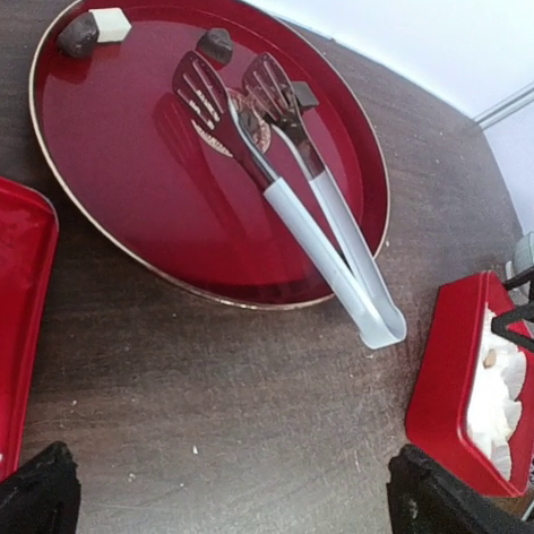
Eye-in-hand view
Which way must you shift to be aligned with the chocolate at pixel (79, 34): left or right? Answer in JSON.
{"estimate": "left"}
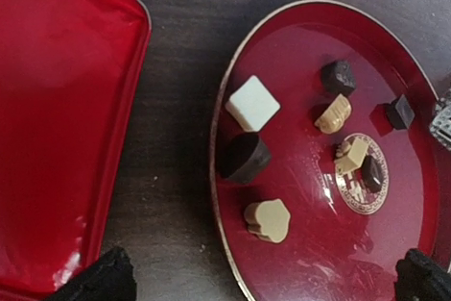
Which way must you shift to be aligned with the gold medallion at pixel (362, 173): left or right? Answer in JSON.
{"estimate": "right"}
